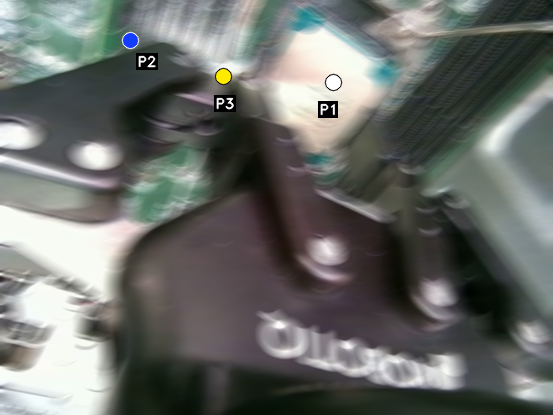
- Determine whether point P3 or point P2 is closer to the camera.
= point P3
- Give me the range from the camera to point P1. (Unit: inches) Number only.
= 5.1
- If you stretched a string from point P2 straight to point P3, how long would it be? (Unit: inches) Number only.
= 2.3
